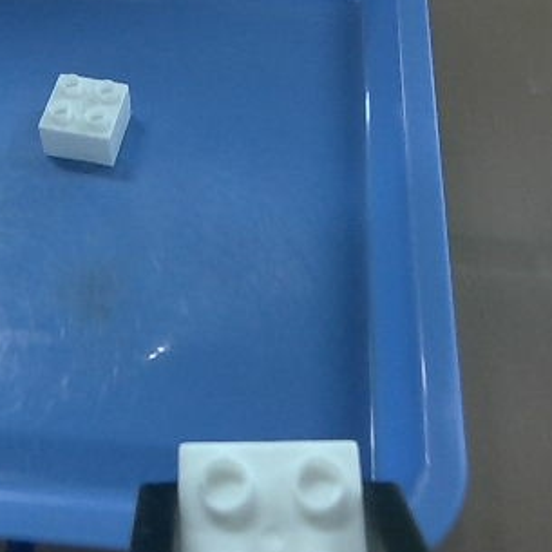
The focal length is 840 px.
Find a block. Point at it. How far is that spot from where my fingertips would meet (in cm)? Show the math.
Where the fingertips would meet: pixel (268, 534), depth ≈ 16.0 cm
Block: pixel (84, 122), depth ≈ 36.2 cm
Forward = object depth − fingertip depth = 36.2 − 16.0 = 20.2 cm
Right of the fingertips ≈ -6.4 cm
Down from the fingertips ≈ -10.5 cm
Straight-line distance = √(forward² + right² + down²) = √(20.2² + (-6.4)² + (-10.5)²) = 23.6 cm
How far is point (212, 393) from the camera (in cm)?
31.6
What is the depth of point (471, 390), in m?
0.320
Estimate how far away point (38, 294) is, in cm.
33.8
